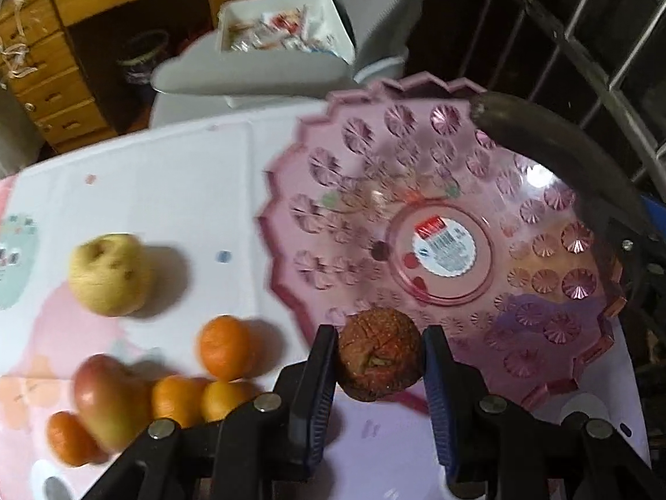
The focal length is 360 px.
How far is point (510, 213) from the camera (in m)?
0.314
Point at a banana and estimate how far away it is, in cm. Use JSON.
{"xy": [556, 150], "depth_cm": 14.4}
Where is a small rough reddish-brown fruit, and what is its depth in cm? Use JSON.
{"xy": [380, 360], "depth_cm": 10.4}
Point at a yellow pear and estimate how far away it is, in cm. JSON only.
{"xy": [109, 273], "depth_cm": 20.1}
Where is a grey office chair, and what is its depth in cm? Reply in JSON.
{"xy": [273, 69], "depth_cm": 36.0}
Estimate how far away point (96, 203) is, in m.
0.282
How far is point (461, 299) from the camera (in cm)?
28.2
